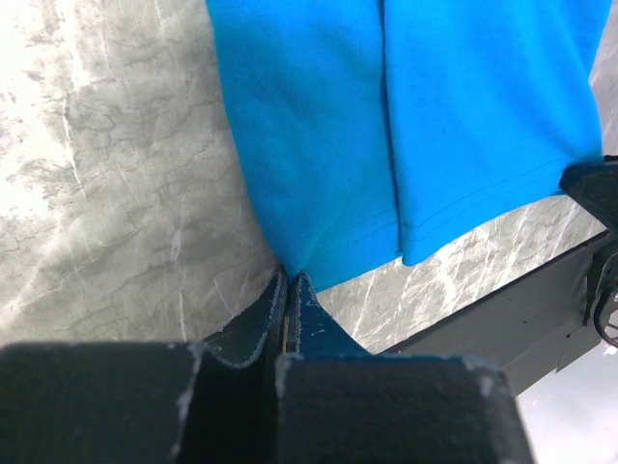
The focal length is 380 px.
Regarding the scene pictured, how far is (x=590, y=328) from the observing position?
323mm

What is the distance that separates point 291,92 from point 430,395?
0.368ft

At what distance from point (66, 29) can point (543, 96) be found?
0.623ft

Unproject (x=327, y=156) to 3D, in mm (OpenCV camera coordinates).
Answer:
(7, -29, 139)

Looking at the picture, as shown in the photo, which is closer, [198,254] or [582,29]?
[198,254]

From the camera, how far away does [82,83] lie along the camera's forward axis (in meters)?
0.099

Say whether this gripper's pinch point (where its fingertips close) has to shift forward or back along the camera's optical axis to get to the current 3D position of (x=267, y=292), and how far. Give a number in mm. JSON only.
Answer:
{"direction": "back", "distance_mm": 31}

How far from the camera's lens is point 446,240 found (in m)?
0.186

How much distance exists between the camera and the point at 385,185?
0.516 feet

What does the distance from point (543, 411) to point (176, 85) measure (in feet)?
1.339

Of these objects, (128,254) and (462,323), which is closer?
(128,254)

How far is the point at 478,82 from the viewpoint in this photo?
0.161 m

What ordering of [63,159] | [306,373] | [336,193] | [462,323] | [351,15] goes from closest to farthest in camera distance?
1. [306,373]
2. [63,159]
3. [351,15]
4. [336,193]
5. [462,323]

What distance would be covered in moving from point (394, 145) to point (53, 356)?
138mm

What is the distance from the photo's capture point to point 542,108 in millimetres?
178

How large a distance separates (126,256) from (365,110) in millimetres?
98

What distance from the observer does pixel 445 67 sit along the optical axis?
5.89 inches

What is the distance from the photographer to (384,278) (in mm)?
182

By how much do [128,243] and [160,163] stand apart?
2.7cm

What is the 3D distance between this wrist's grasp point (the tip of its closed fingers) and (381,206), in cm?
4.9

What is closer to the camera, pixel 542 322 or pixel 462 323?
pixel 462 323

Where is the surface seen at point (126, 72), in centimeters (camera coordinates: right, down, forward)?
(-5.0, -4.4, 10.3)

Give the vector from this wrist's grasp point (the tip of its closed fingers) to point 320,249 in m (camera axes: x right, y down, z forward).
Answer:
(0.011, -0.012, 0.003)

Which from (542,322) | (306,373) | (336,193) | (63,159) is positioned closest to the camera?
(306,373)

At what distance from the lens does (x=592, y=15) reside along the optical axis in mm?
179

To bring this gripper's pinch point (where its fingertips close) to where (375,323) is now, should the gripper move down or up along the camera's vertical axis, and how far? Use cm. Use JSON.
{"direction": "down", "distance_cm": 2.7}

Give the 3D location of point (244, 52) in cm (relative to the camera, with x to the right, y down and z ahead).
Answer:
(-1.9, -5.5, 11.4)
